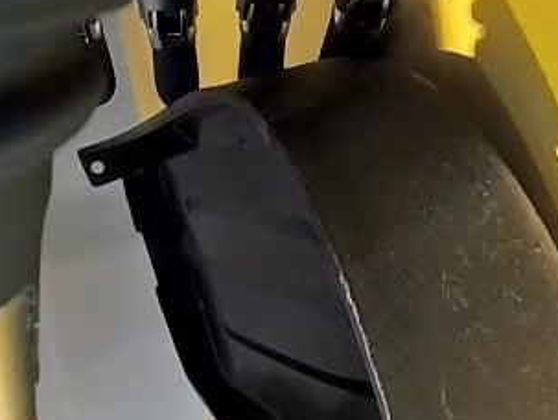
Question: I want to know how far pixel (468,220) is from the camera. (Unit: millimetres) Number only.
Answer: 119

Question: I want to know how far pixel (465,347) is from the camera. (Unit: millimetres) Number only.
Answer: 110

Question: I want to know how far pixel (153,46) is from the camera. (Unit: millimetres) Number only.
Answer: 173

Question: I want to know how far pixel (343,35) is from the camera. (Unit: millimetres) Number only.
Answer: 154

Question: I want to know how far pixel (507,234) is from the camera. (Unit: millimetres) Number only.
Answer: 121

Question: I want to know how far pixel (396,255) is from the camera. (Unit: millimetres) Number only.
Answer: 110

